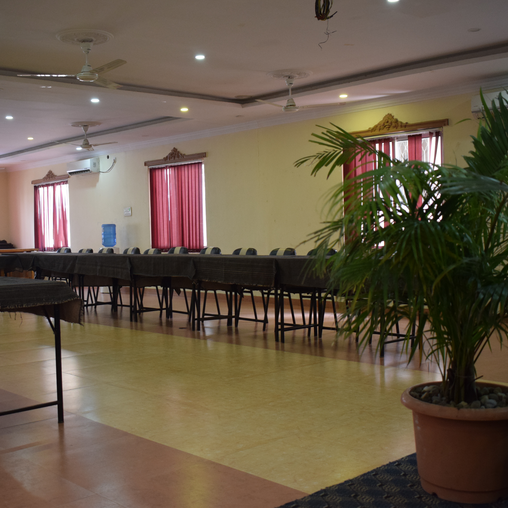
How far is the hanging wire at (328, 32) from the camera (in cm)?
409.5
